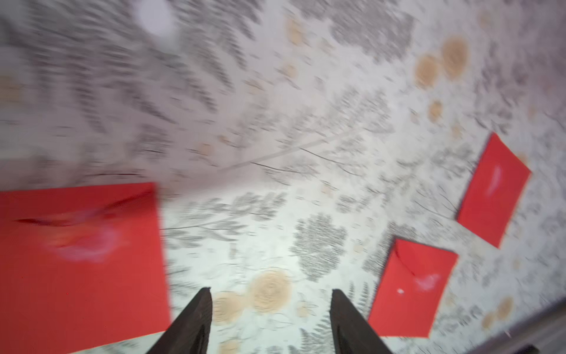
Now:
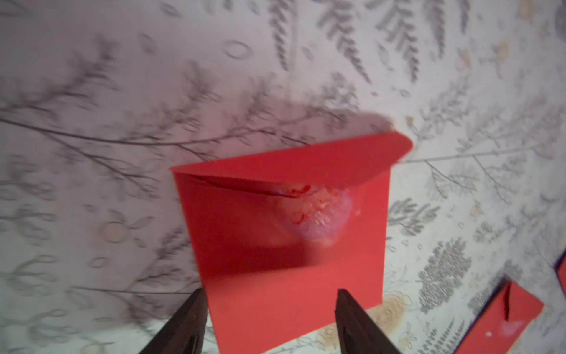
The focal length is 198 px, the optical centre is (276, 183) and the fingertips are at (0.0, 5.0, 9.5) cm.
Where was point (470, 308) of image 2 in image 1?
[367, 270]
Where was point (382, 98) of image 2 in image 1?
[191, 129]
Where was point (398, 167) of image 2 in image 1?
[228, 172]
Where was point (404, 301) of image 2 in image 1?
[286, 274]
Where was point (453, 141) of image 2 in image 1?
[273, 142]
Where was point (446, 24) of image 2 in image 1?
[225, 69]
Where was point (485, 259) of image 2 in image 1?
[360, 225]
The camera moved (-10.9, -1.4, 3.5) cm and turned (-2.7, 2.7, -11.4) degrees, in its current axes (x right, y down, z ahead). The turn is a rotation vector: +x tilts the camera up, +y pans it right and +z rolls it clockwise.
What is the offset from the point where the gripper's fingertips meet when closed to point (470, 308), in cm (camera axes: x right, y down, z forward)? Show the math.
Match in image 1: (367, 270)
Lens distortion: small
Without the rotation = (367, 270) rotated by (2.7, -2.7, 11.4) degrees = (337, 272)
Disparity in x = 337 - 470 = -133 px
Pixels from centre = 337 - 276 = 61 px
Depth = (focal length * move right - pixels from centre * move ahead) / disparity = (198 * (-10.9) - 61 * 3.5) / (-133) = (-2158.2 - 213.5) / (-133) = -2371.7 / (-133) = 17.8 cm
Right of the camera ~ 17.6 cm
Down from the camera ~ 10.5 cm
Offset = (right, down, depth) - fingertips = (17.6, 10.5, 17.8) - (0.0, 5.0, 9.5) = (17.6, 5.5, 8.3) cm
Between the fingers? no
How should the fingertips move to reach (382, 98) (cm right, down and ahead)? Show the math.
Match in image 1: (191, 129)
Lens distortion: small
Without the rotation = (191, 129) rotated by (2.7, -2.7, 11.4) degrees = (192, 100)
Disparity in x = 192 - 382 = -190 px
Pixels from centre = 192 - 276 = -84 px
Depth = (focal length * move right - pixels from centre * move ahead) / disparity = (198 * (-10.9) - (-84) * 3.5) / (-190) = (-2158.2 - (-294)) / (-190) = -1864.2 / (-190) = 9.8 cm
Right of the camera ~ 5.3 cm
Down from the camera ~ -4.0 cm
Offset = (right, down, depth) - fingertips = (5.3, -4.0, 9.8) - (0.0, 5.0, 9.5) = (5.3, -9.0, 0.3) cm
Between the fingers? no
